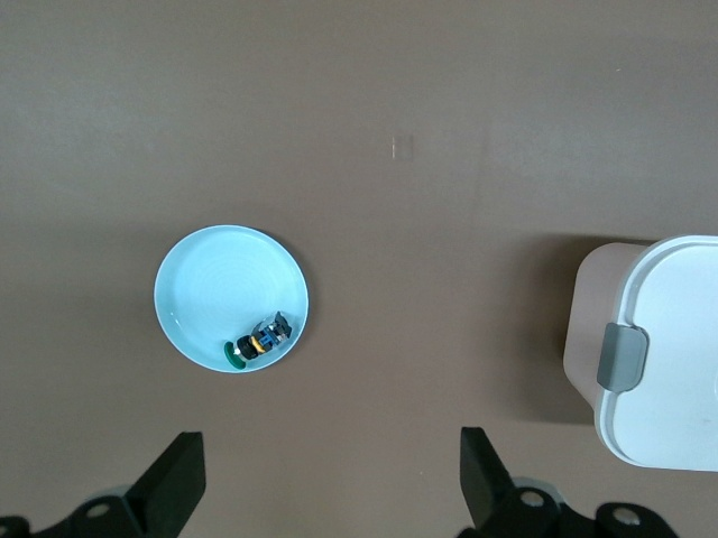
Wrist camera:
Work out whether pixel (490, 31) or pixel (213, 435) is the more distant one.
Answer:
pixel (213, 435)
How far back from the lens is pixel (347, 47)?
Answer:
48.5 cm
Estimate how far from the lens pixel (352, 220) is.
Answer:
52.4 cm
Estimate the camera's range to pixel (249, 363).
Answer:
54.3 cm
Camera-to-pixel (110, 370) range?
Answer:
55.8 cm
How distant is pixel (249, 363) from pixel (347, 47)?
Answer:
39.1 cm
